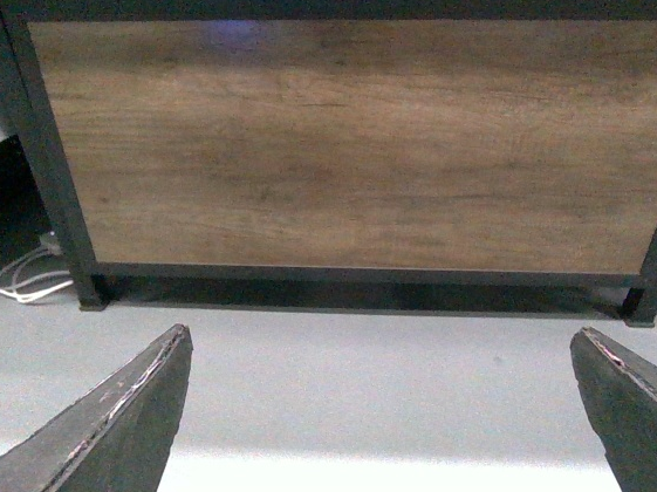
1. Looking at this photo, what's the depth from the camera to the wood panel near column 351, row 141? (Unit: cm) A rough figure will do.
The camera is 68 cm from the wood panel near column 351, row 141.
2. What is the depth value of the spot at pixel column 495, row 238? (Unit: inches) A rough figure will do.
30 in.
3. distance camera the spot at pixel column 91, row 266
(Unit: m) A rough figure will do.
The spot at pixel column 91, row 266 sits about 0.84 m away.
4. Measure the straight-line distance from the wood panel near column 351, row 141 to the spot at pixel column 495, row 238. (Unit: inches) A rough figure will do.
It comes to 11 in.
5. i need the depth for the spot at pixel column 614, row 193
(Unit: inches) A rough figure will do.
It's 27 in away.
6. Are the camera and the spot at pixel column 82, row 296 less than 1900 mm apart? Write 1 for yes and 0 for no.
1
